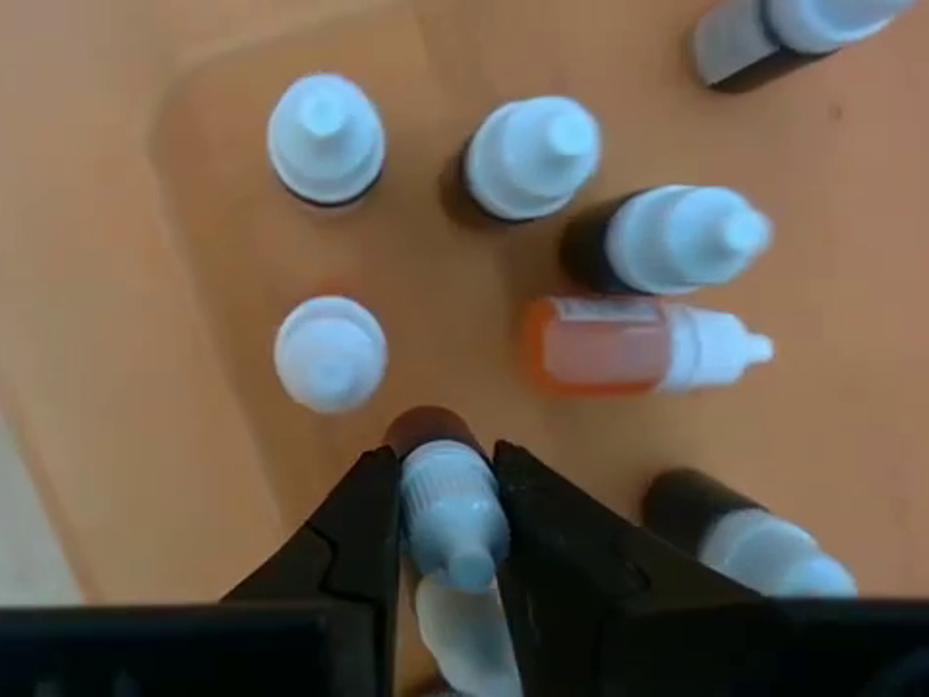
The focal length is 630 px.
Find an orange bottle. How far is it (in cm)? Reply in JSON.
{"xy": [626, 345], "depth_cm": 10.7}
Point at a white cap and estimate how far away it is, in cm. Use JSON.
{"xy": [324, 128], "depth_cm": 8.3}
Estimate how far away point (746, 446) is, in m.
0.130
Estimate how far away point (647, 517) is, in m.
0.128
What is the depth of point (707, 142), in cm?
12.1
